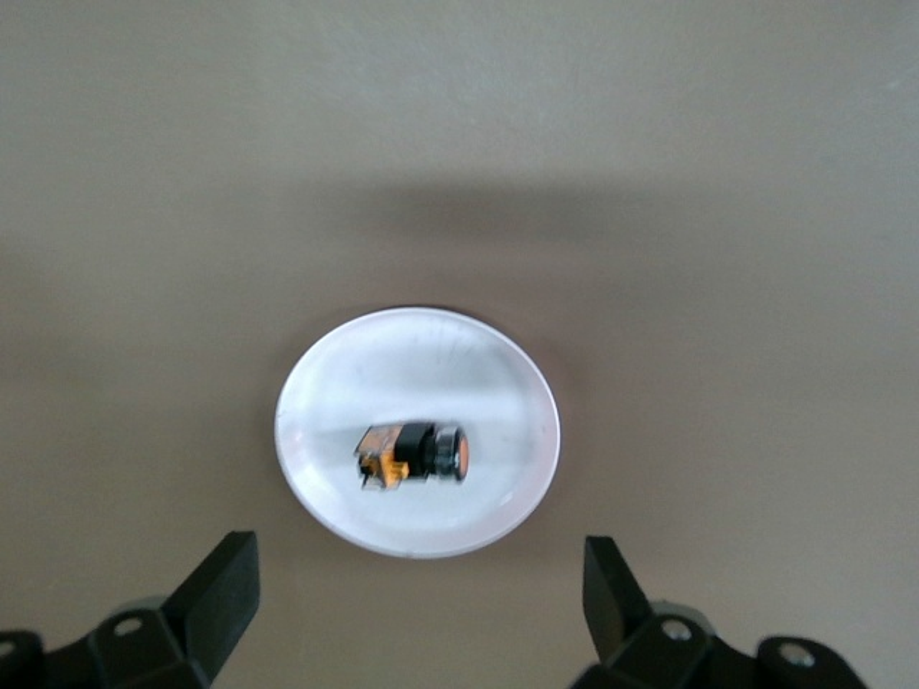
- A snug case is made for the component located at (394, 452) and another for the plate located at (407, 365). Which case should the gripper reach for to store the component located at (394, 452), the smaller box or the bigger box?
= the smaller box
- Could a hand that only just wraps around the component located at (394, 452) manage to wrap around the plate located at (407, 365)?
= no
